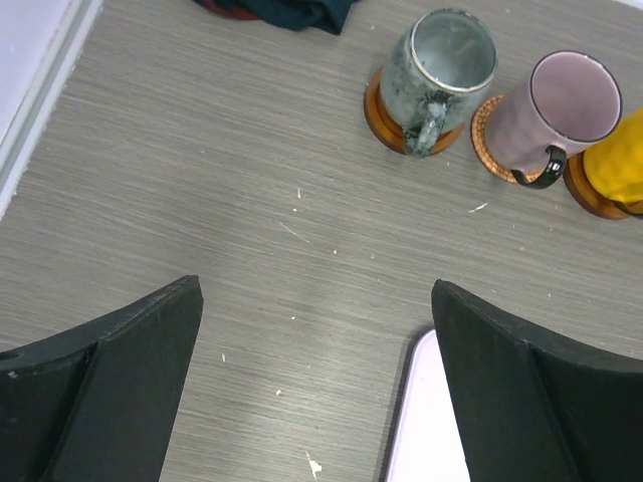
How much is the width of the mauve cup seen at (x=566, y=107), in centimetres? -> 7.9 centimetres
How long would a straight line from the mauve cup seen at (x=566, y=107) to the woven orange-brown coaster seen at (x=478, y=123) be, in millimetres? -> 82 millimetres
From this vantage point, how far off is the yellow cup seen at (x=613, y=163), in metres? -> 0.383 metres
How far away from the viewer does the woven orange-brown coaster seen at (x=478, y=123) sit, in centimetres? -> 42.1 centimetres
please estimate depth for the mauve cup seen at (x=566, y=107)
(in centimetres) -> 38.6 centimetres
